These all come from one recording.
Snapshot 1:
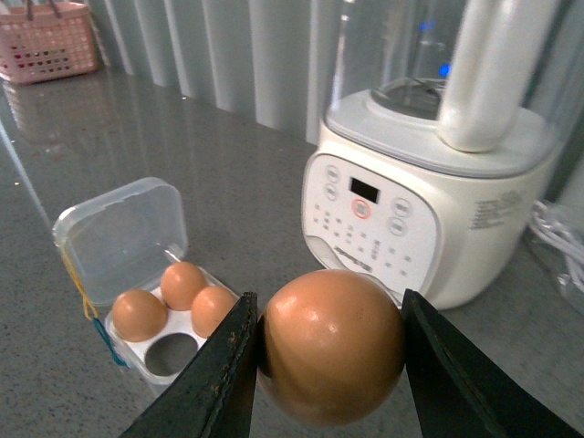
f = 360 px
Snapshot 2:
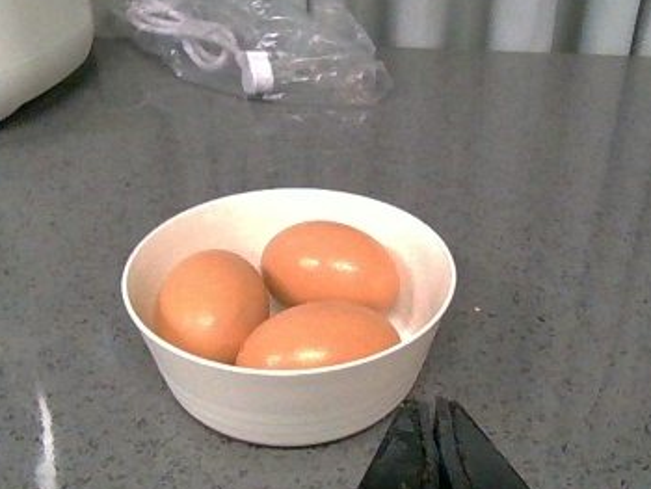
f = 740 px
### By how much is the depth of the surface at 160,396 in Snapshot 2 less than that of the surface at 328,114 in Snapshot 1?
6.5 cm

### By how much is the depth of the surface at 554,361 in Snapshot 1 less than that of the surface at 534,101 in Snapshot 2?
23.2 cm

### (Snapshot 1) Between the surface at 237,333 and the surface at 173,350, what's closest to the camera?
The surface at 237,333

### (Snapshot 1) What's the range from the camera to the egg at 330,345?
8.4 cm

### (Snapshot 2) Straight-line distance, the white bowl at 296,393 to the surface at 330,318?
3.1 cm

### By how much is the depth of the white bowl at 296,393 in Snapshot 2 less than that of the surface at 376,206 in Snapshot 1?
8.1 cm

